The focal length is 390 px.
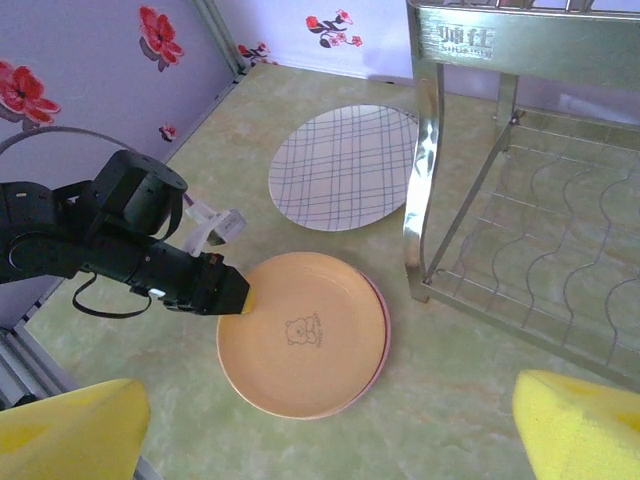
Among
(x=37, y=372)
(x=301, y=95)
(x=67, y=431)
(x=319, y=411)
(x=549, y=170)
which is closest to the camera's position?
(x=67, y=431)

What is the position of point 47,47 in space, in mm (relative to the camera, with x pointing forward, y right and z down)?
(632, -451, -317)

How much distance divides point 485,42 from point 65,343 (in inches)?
27.77

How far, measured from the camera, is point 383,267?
0.53m

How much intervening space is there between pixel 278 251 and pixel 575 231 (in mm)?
394

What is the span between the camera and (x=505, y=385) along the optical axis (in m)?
0.41

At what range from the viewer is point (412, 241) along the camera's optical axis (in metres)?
0.38

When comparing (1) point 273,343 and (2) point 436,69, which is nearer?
(2) point 436,69

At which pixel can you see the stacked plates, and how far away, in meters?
[305,335], 0.483 meters

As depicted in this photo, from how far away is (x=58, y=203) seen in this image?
34.5 centimetres

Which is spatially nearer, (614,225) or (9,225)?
(9,225)

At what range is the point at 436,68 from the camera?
263 mm

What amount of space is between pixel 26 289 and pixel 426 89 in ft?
2.58

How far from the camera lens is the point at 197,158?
0.76 m

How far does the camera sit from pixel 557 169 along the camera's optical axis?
1.684ft

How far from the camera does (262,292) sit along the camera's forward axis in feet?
1.67

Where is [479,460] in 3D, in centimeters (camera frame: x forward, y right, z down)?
(38.6, 15.7, 22.0)

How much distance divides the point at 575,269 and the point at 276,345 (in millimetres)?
367
